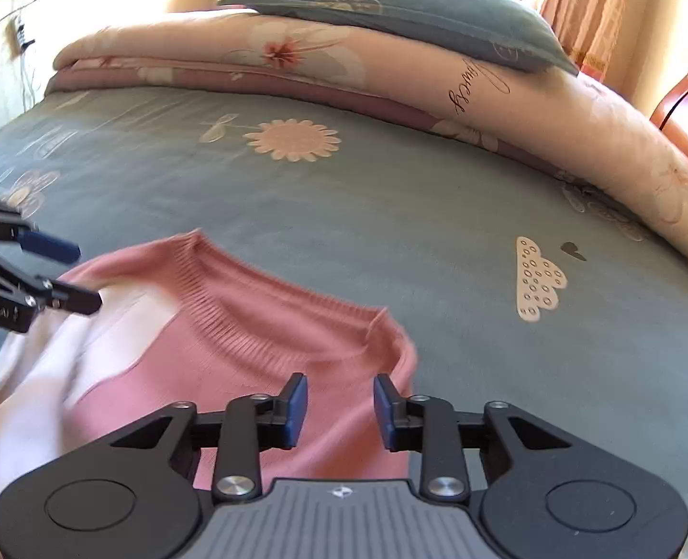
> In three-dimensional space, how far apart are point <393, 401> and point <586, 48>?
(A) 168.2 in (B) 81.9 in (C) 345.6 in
B
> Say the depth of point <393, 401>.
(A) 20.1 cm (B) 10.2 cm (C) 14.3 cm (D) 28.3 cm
B
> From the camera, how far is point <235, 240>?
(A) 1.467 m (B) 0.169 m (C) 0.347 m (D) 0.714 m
C
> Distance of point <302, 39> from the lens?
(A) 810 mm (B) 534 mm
B
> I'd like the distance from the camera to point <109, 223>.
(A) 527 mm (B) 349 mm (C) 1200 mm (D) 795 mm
B
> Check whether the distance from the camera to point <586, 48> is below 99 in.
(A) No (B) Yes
B
